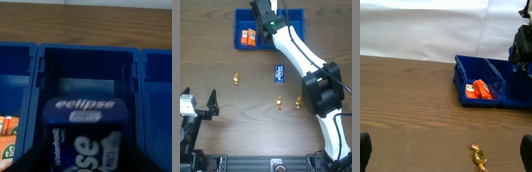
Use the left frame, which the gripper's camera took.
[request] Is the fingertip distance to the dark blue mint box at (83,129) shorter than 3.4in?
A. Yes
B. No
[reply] A. Yes
